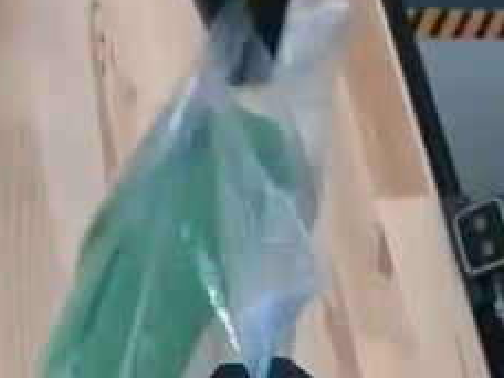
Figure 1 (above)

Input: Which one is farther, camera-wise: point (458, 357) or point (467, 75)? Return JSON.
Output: {"answer": "point (467, 75)"}
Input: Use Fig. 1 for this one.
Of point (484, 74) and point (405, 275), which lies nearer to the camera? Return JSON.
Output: {"answer": "point (405, 275)"}
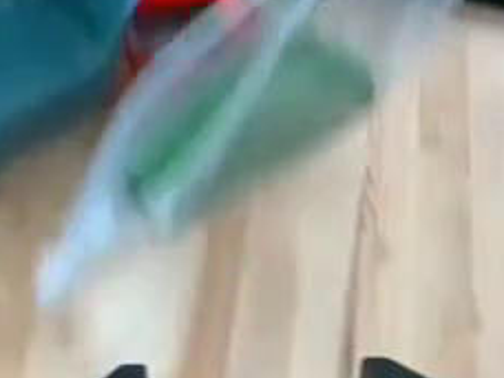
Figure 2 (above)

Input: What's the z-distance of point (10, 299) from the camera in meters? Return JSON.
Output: {"answer_m": 0.478}
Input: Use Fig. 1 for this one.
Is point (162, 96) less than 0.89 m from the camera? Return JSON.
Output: {"answer": true}
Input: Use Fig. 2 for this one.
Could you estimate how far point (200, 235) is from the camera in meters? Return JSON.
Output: {"answer_m": 0.537}
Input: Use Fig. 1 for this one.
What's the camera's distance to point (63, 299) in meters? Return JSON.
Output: {"answer_m": 0.406}
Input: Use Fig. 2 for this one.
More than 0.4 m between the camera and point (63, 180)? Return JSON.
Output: {"answer": true}
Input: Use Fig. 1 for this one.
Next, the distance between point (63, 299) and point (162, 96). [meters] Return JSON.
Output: {"answer_m": 0.155}
